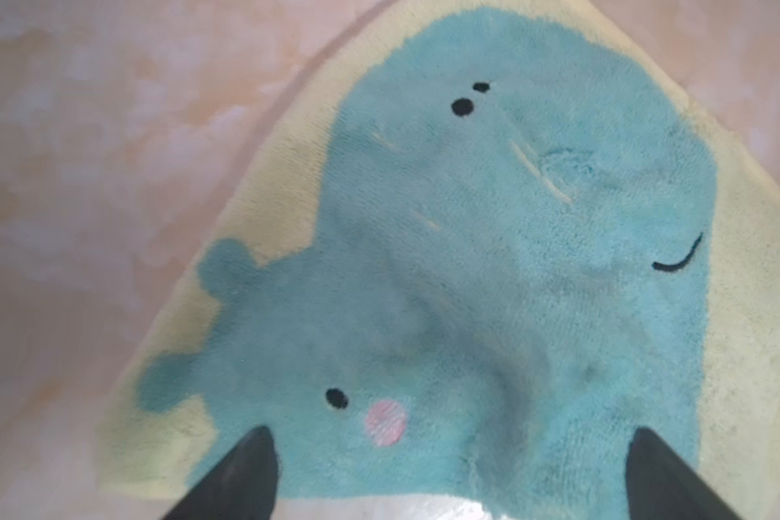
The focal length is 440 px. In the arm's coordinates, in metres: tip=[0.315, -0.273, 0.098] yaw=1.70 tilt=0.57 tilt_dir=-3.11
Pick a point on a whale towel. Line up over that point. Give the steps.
Whale towel: at (514, 217)
Going straight down, the gripper lands at: (435, 383)
Error right in the picture: about 0.028 m
Error up in the picture: about 0.051 m
Picture right, in the arm's axes = (cos(yaw), sin(yaw)) = (cos(1.70), sin(1.70)) = (-0.129, 0.992)
Picture up, in the arm's axes = (-sin(yaw), cos(yaw)) = (-0.992, -0.129)
Move = error right * picture right + error up * picture up = 0.028 * (-0.129, 0.992) + 0.051 * (-0.992, -0.129) = (-0.054, 0.021) m
New position = tip + move = (0.315, -0.273) + (-0.054, 0.021) = (0.261, -0.252) m
Distance to move = sqrt((-0.054)^2 + 0.021^2) = 0.058 m
Already lined up (within 0.02 m)? 0.058 >= 0.02, so no
